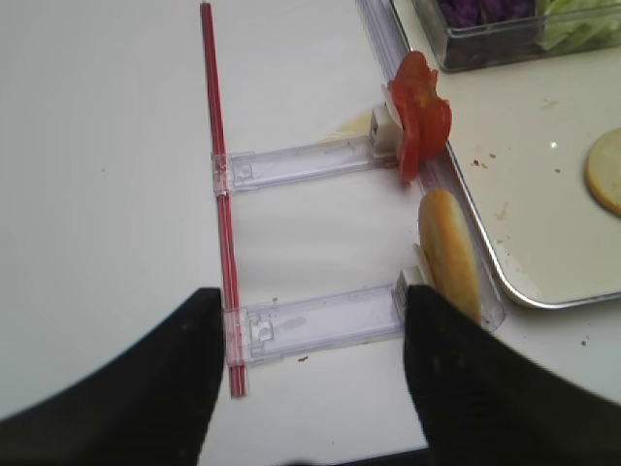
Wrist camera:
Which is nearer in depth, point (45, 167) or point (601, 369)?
Point (601, 369)
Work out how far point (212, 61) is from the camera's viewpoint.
46.7 cm
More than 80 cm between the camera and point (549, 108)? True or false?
False
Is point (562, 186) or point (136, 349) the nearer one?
Point (136, 349)
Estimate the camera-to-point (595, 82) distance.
42.6 cm
